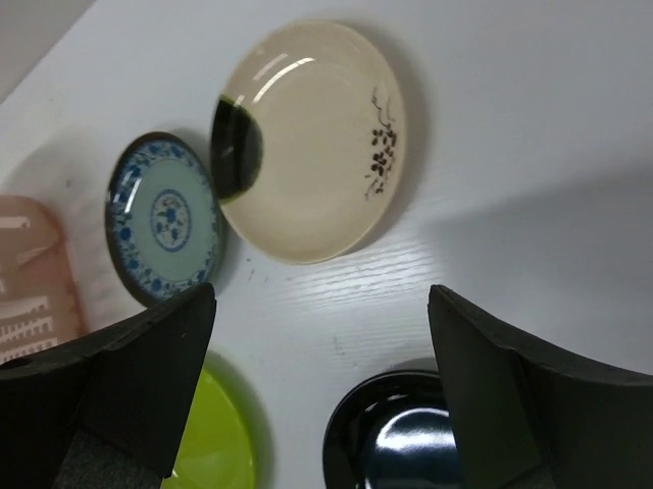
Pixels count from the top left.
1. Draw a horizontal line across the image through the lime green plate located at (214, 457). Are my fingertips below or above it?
The fingertips appear above the lime green plate located at (214, 457) in the image.
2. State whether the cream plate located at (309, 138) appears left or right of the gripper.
Looks like left.
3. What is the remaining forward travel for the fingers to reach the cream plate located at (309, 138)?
About 14 cm.
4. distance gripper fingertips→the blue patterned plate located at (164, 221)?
That's about 25 cm.
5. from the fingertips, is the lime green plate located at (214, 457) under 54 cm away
yes
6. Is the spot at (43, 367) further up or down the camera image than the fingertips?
The spot at (43, 367) is further down in the camera image.
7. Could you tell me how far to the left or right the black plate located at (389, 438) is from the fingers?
I'd say 4 cm to the right.
